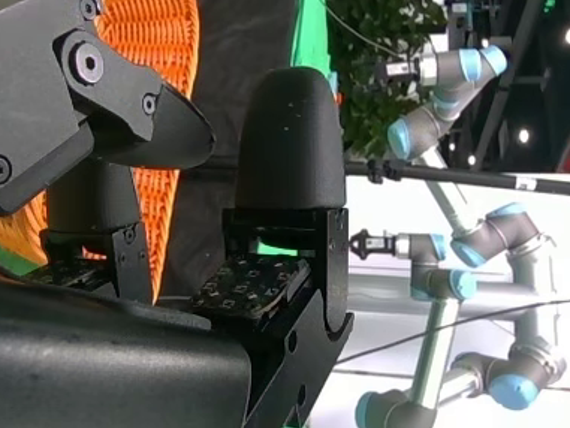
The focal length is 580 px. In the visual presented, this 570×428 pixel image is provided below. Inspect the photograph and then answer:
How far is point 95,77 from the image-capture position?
4.59 inches

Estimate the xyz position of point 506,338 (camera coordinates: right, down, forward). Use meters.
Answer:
(0.646, 0.365, 1.725)

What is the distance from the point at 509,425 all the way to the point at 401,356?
369 millimetres

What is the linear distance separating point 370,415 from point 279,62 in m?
0.905

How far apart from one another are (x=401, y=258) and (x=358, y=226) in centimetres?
56.8

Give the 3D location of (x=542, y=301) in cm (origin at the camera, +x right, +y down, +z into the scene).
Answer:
(70.5, 24.0, 162.2)

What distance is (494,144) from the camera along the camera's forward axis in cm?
517.5

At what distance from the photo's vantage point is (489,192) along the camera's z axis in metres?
2.138

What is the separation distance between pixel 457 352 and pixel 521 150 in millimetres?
3881

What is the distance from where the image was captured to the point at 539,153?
16.818ft

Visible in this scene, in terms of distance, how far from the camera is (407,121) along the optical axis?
168.8cm

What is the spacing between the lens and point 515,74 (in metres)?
5.168

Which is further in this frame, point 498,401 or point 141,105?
point 498,401

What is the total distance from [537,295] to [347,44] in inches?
116.17

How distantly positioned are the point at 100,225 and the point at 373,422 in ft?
4.625

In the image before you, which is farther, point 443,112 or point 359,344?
point 359,344

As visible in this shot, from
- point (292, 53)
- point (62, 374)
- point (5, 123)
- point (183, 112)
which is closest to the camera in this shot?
point (62, 374)

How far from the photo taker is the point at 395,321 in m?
1.831

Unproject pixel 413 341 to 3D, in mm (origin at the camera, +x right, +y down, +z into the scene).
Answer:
(410, 409, 1880)

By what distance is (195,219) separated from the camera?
0.960 metres

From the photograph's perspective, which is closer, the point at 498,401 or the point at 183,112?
the point at 183,112

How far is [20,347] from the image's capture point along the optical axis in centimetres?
7.1

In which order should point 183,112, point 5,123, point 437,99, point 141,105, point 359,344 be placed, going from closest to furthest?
point 5,123
point 141,105
point 183,112
point 437,99
point 359,344
